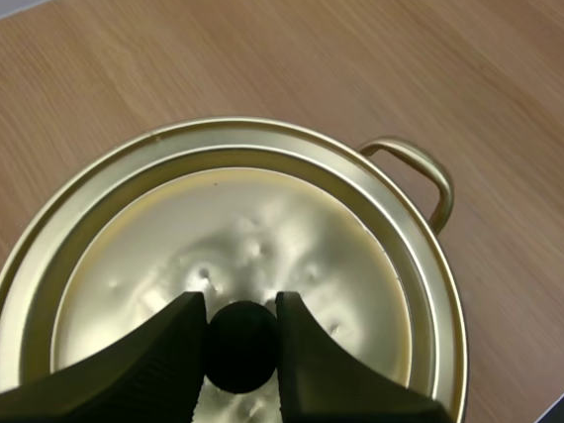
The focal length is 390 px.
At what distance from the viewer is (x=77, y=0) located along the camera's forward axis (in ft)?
1.040

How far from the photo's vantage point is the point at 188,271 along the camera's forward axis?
0.481 feet

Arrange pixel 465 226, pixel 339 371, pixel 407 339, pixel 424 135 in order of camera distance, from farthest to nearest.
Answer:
pixel 424 135 → pixel 465 226 → pixel 407 339 → pixel 339 371

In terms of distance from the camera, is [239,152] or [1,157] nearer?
[239,152]

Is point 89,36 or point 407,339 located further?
point 89,36

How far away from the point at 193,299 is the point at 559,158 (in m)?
0.291

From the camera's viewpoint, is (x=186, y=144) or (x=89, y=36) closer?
(x=186, y=144)

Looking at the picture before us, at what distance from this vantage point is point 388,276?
0.492 ft

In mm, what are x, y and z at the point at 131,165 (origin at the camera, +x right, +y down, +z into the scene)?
(-57, -17, 145)

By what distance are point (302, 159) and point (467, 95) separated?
0.213 metres

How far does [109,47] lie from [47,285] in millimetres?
233

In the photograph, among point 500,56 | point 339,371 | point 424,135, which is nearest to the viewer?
point 339,371

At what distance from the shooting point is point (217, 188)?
0.153 metres

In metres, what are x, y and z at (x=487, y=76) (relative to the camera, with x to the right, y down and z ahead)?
(0.165, -0.108, 0.307)

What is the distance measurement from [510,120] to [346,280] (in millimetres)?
227

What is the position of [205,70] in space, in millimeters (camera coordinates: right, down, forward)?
(-59, -108, 295)

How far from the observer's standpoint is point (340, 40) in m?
0.314

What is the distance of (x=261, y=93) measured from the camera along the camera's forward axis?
28.9 cm

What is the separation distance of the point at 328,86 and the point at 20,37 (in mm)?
245

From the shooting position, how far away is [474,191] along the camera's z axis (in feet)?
0.872

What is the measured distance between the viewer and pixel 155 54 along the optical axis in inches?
11.77

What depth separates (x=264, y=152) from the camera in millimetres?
151

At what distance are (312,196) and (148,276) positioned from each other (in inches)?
2.77
